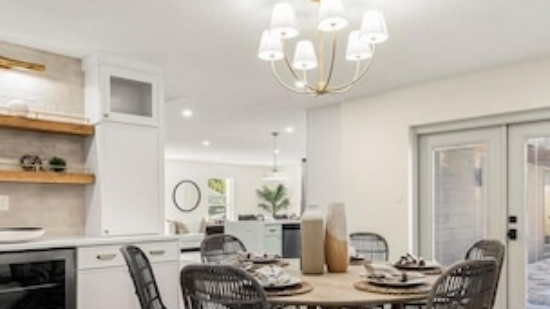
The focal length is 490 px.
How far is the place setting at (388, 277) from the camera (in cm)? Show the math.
Edges: (357, 276), (431, 284)
Real span ~ 35.2 cm
Apparent span = sqrt((431 - 357)**2 + (284 - 276)**2) = 74 px
Distance from the camera = focal length * real span / apparent span = 490 * 35.2 / 74 = 233.1 cm
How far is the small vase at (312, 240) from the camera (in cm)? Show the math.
Edges: (313, 206), (312, 275)
Real span ~ 38.9 cm
Apparent span = sqrt((313 - 312)**2 + (275 - 206)**2) = 69 px
Distance from the camera = focal length * real span / apparent span = 490 * 38.9 / 69 = 276.2 cm
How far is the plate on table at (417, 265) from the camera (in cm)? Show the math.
Edges: (392, 262), (442, 268)
Real span ~ 28.6 cm
Apparent span = sqrt((442 - 392)**2 + (268 - 262)**2) = 50 px
Distance from the camera = focal length * real span / apparent span = 490 * 28.6 / 50 = 280.3 cm
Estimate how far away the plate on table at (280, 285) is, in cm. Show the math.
Edges: (258, 280), (308, 285)
Real span ~ 22.8 cm
Apparent span = sqrt((308 - 258)**2 + (285 - 280)**2) = 50 px
Distance from the camera = focal length * real span / apparent span = 490 * 22.8 / 50 = 223.4 cm
